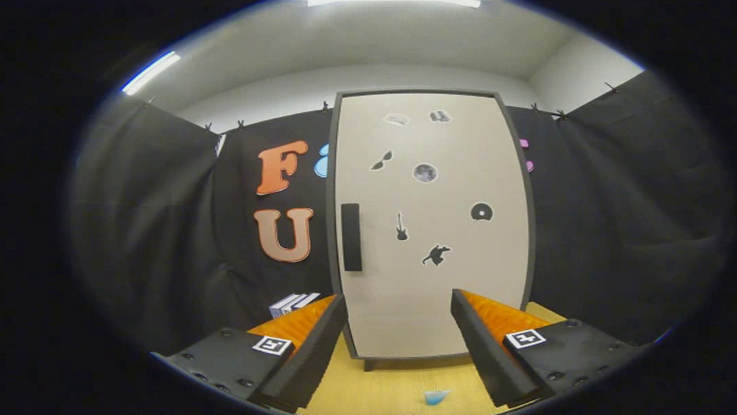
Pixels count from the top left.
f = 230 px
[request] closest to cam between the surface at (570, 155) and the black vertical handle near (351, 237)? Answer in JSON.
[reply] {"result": "black vertical handle near (351, 237)"}
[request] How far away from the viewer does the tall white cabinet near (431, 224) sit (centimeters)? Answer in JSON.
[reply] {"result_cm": 39.5}
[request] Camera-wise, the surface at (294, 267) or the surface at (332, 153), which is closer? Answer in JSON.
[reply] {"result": "surface at (332, 153)"}
